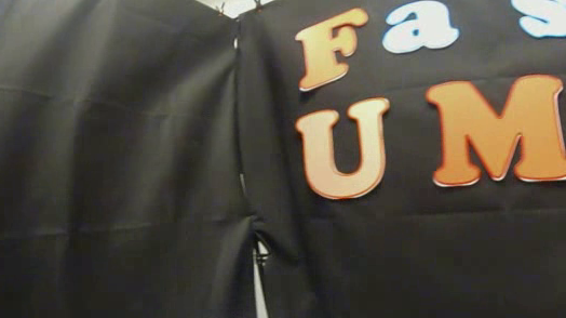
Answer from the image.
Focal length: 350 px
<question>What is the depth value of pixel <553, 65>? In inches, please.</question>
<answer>~28.1 inches</answer>
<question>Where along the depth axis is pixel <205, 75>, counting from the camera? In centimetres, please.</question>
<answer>~139.7 centimetres</answer>
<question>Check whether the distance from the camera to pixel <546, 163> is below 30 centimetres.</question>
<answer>No</answer>
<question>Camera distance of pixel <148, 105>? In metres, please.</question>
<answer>~1.143 metres</answer>
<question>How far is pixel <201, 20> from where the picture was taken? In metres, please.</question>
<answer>~1.402 metres</answer>
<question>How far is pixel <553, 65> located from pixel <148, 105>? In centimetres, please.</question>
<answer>~125.9 centimetres</answer>
